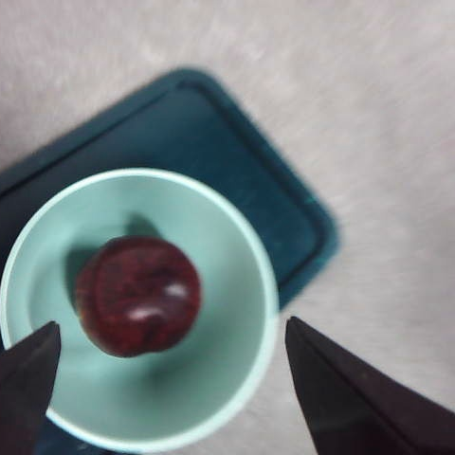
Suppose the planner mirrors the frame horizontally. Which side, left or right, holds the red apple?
right
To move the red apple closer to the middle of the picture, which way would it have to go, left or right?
right
